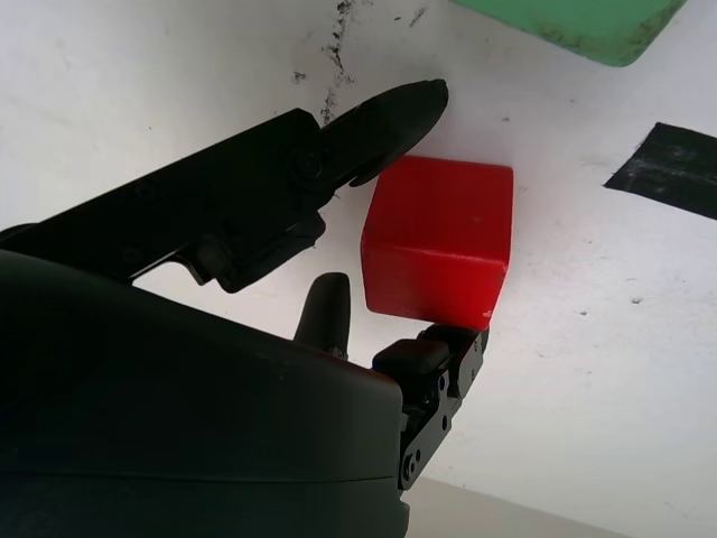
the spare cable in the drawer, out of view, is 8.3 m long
Operator: I'm trying to tell which is farther from the camera, point column 545, row 305 or the red block at column 443, row 241.
Robot: point column 545, row 305
Operator: What's the z-distance of point column 496, row 398 from the camera in inches? Just the number.
Robot: 14.1
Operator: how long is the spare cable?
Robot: 8.3 m
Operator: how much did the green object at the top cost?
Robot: can't tell its price from a photo.
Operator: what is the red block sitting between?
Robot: it's between the black fingers of the gripper.
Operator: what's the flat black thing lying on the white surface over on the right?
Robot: looks like a strip of black tape
